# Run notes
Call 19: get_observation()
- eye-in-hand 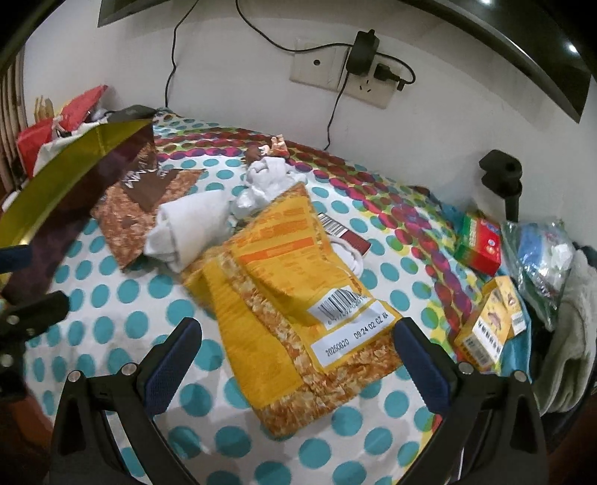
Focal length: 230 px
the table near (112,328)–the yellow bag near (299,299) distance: 158 mm
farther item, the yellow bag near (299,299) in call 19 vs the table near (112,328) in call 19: the table
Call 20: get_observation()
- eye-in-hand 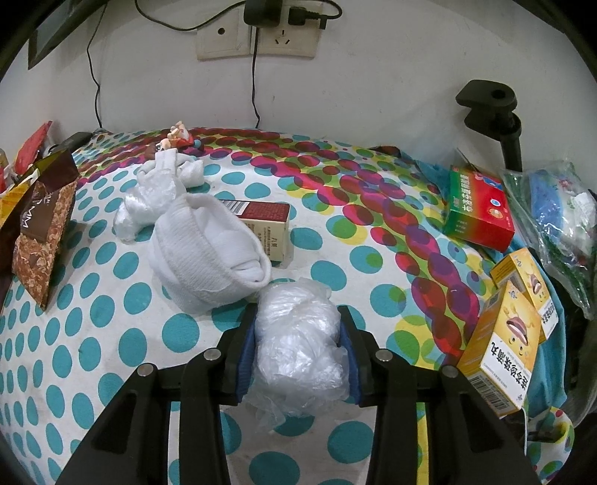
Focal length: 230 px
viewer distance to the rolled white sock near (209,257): 95 mm
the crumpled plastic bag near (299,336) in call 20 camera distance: 89 mm
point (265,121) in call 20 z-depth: 290 mm
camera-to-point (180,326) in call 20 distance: 118 mm
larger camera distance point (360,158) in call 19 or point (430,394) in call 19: point (360,158) in call 19
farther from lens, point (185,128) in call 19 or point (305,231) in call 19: point (185,128) in call 19
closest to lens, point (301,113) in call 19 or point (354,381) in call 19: point (354,381) in call 19
